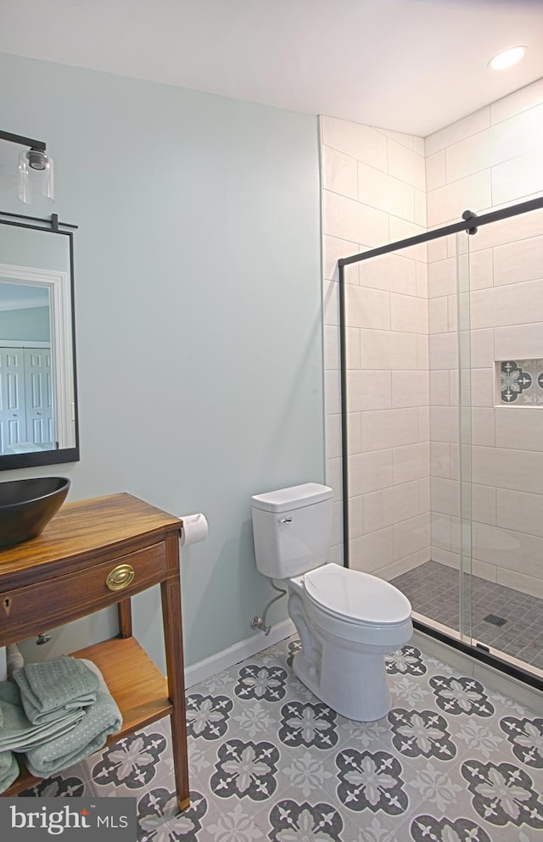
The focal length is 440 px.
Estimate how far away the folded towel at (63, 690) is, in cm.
117.3
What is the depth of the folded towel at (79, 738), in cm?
111.4
